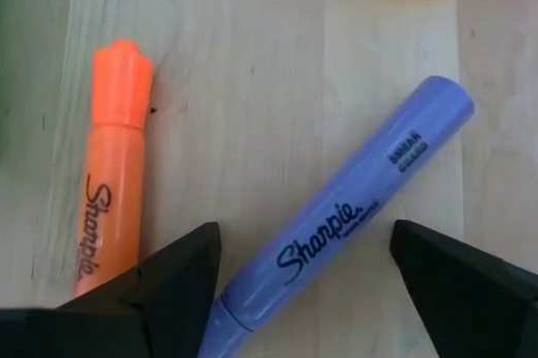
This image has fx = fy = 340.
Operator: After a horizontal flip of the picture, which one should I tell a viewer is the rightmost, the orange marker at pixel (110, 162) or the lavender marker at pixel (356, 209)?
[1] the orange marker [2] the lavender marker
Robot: [1] the orange marker
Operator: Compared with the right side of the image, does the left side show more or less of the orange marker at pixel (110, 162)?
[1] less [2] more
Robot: [2] more
